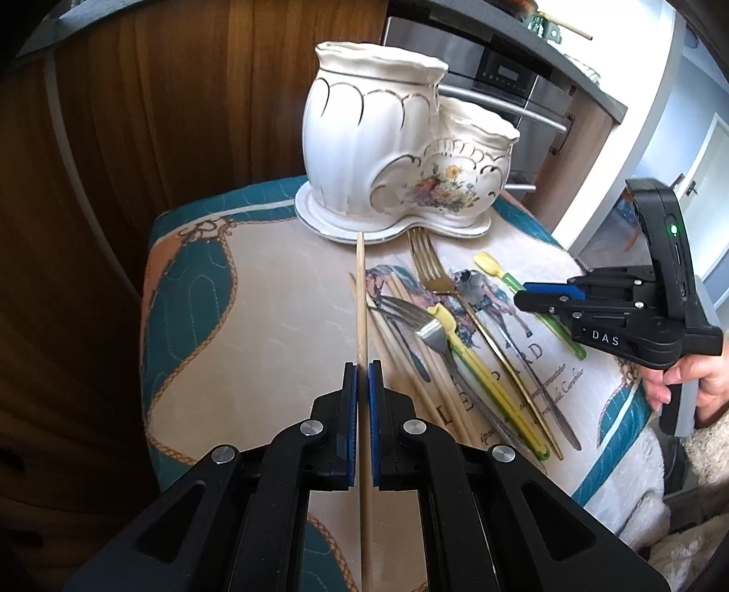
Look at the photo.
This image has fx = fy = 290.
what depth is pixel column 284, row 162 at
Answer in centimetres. Close to 40.5 centimetres.
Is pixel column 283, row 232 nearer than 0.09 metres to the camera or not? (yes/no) no
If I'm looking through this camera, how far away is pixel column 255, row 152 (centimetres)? It's about 36.7 centimetres away.
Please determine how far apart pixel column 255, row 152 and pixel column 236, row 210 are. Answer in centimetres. 20.2 centimetres
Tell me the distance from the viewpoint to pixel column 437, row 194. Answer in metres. That's 0.203 metres.
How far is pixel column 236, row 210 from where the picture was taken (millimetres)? About 230 millimetres from the camera.
